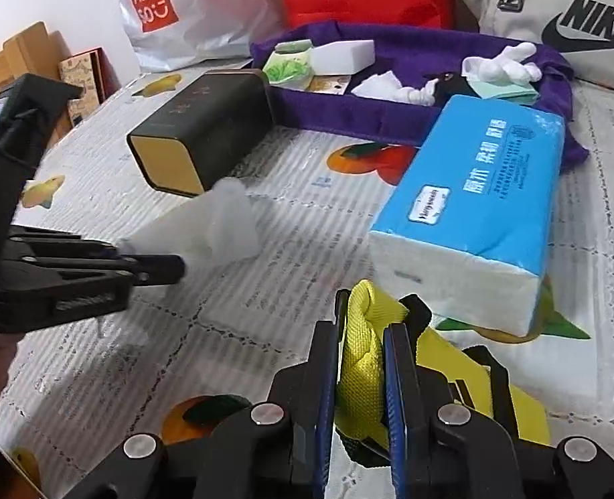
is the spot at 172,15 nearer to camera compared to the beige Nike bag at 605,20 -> Nope
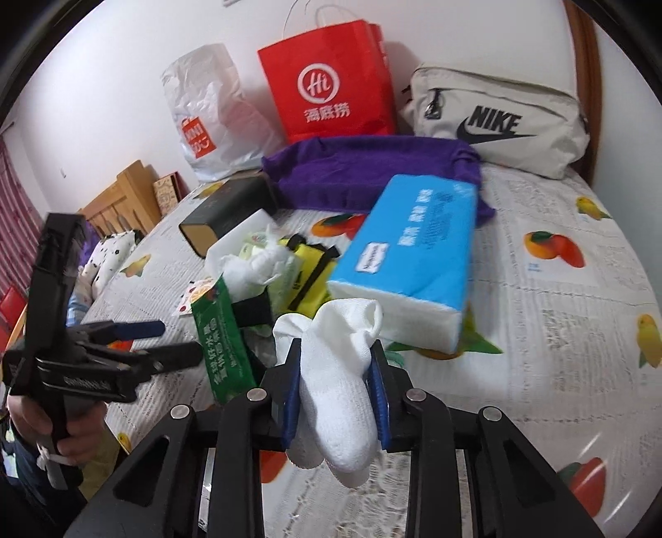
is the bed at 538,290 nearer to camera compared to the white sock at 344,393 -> Nope
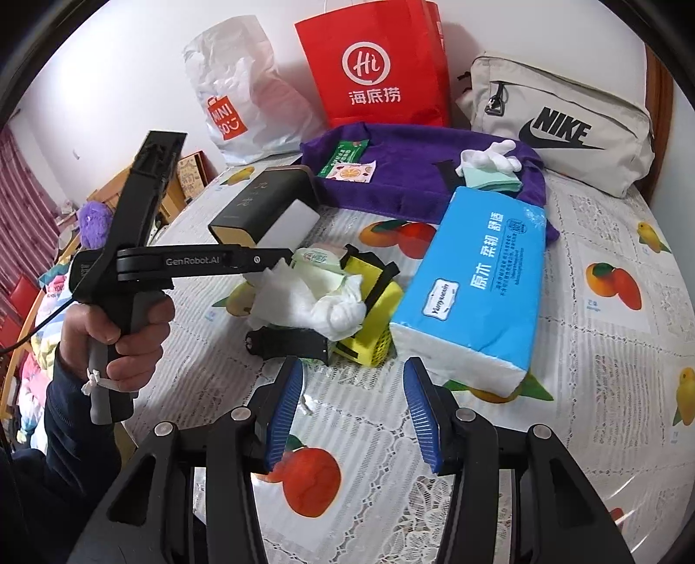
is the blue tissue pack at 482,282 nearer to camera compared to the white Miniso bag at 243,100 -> Yep
